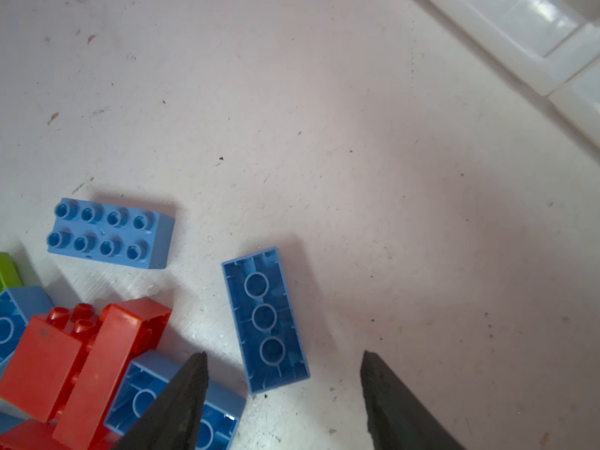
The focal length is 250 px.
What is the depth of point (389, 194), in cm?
16.0
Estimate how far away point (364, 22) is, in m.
0.18
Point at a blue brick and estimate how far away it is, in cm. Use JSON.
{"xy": [125, 236], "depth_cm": 14.8}
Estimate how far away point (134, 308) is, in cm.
13.7
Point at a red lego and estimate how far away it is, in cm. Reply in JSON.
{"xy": [38, 381], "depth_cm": 12.6}
